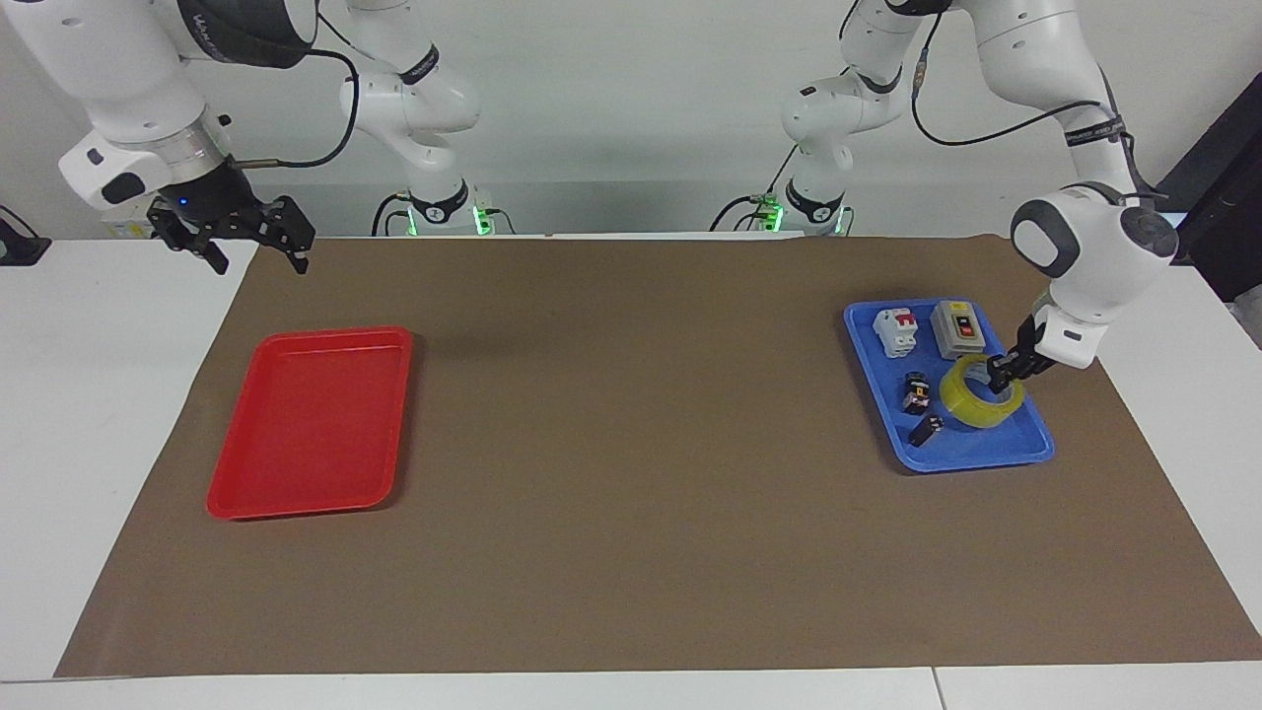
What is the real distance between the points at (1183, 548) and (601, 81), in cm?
154.1
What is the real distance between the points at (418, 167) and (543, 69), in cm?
58.9
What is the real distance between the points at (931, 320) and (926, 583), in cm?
48.8
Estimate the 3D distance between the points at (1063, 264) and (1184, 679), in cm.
56.8
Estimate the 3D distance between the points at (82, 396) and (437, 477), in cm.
62.3
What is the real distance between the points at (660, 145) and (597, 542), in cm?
128.9
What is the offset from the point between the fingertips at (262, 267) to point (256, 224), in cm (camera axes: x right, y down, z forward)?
4.1, -3.4, -7.7
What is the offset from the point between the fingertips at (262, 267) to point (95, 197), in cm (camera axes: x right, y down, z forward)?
-2.1, -3.1, -19.9
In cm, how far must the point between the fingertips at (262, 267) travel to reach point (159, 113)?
23.7
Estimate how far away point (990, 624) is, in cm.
82.3
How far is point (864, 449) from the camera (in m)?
0.972
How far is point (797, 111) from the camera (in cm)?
111.1
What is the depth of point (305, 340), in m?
1.054
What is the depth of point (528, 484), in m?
0.928
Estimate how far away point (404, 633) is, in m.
0.802
